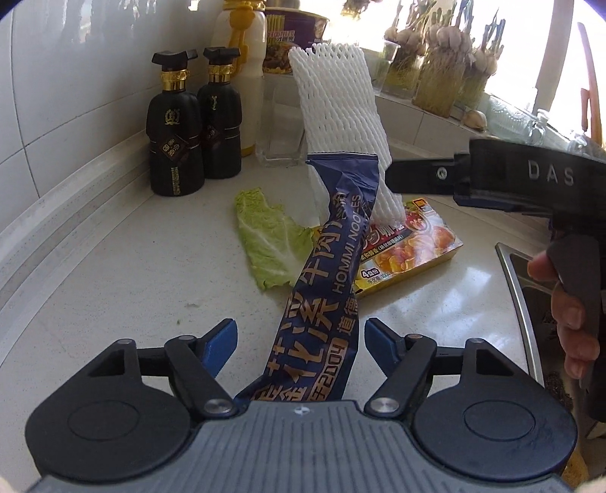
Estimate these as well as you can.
**Question:** I want to know how far the cabbage leaf at <271, 242> is from the camera.
**Answer:** 8.7 inches

**Question:** please estimate depth for the blue noodle wrapper at <325, 288>
**Answer:** 5.3 inches

**Question:** Estimate how far from the lens the point at <280, 47> is.
**Answer:** 11.9 inches

**Question:** Depth to the counter at <113, 288>, please.
**Answer:** 6.9 inches

**Question:** How far is the point at <465, 54> from where the picture was taken?
**Answer:** 9.7 inches

